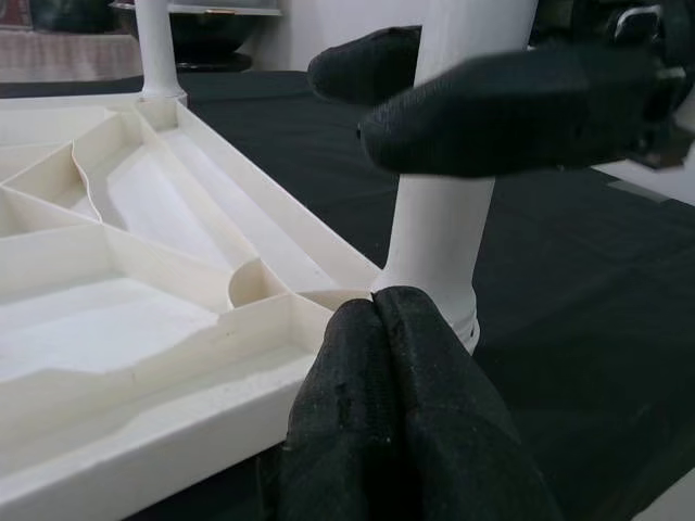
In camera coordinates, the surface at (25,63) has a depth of 103.0 centimetres.
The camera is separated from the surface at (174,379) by 15.6 centimetres.
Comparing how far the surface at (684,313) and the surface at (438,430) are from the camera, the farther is the surface at (684,313).
